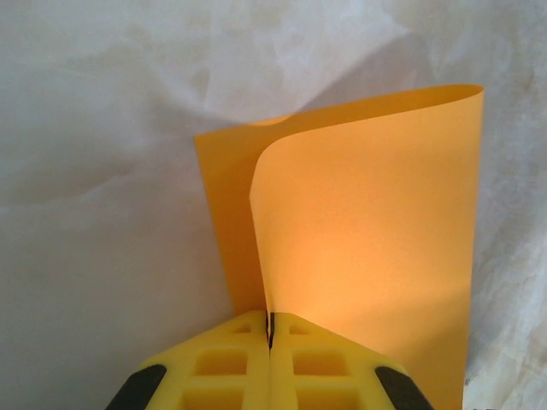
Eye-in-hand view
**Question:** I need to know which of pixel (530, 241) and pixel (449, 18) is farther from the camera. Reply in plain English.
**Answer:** Pixel (530, 241), by depth.

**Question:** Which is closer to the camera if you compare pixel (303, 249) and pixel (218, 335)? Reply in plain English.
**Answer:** Pixel (218, 335).

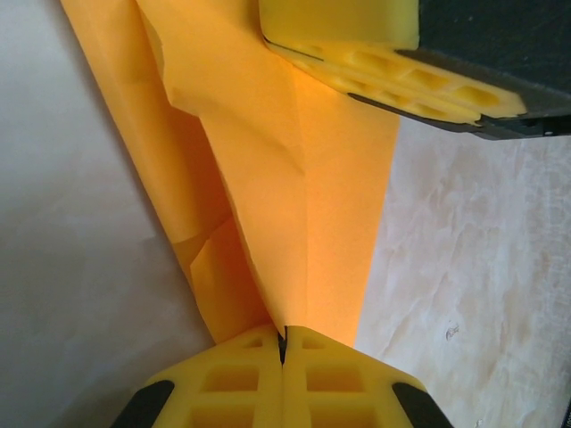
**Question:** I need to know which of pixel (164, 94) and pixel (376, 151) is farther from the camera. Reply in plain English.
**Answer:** Pixel (376, 151), by depth.

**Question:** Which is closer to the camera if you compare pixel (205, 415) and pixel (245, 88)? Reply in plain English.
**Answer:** Pixel (205, 415).

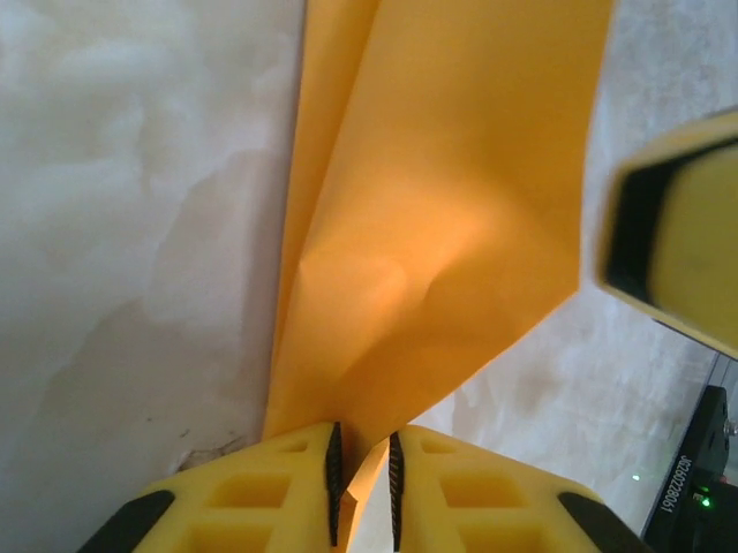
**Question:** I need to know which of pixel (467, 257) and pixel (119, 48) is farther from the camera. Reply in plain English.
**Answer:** Pixel (467, 257), by depth.

